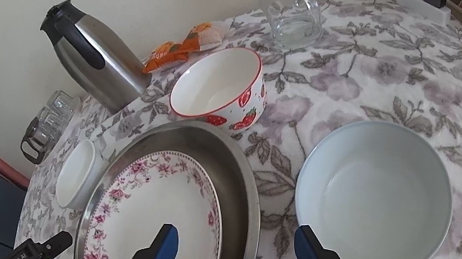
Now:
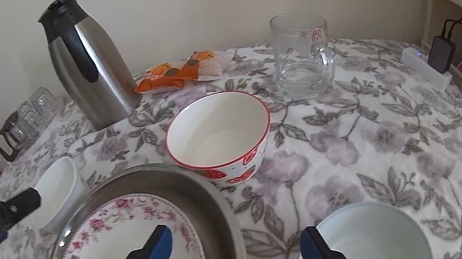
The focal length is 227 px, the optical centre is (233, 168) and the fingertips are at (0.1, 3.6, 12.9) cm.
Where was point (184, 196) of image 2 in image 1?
[194, 148]
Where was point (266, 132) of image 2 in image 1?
[260, 76]
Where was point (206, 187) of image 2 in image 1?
[213, 133]
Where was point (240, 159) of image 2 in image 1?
[236, 101]
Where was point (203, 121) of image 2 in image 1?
[205, 82]
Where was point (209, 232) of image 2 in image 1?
[221, 174]
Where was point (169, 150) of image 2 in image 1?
[174, 109]
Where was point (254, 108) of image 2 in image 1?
[247, 58]
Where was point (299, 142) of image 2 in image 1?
[300, 85]
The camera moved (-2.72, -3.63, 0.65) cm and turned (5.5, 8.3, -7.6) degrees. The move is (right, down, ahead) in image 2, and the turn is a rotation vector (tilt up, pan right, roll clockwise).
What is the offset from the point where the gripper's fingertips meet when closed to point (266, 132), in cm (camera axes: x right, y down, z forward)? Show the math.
Match in image 1: (260, 76)
Lens distortion: small
Without the rotation = (260, 76) rotated by (-5.5, -8.3, 7.6) degrees = (237, 103)
Parallax in x = 237 - 266 = -29 px
Pixels from centre = 237 - 233 = 4 px
Depth = (focal length * move right - pixels from centre * move ahead) / parallax = (227 * (-2.72) - 4 * 0.65) / (-29) = (-617.44 - 2.6) / (-29) = -620.04 / (-29) = 21.4 cm
Right of the camera = (x - centre x) * depth / focal length = (266 - 233) * 21.4 / 227 = 3.1 cm
Down from the camera = (y - centre y) * depth / focal length = (132 - 168) * 21.4 / 227 = -3.4 cm
Offset = (right, down, depth) - fingertips = (3.1, -3.4, 21.4) - (0.1, 3.6, 12.9) = (3.0, -7.0, 8.5) cm
Is that point where the fingertips would close? no
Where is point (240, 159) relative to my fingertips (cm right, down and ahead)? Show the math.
Match in image 1: (236, 101)
Lens distortion: too large to triangulate
Depth by eye ≈ 20.4 cm
Right of the camera = (x - centre x) * depth / focal length = (240 - 233) * 20.4 / 227 = 0.6 cm
Down from the camera = (y - centre y) * depth / focal length = (159 - 168) * 20.4 / 227 = -0.8 cm
Offset = (right, down, depth) - fingertips = (0.6, -0.8, 20.4) - (0.1, 3.6, 12.9) = (0.5, -4.4, 7.5) cm
Is that point where the fingertips would close? no
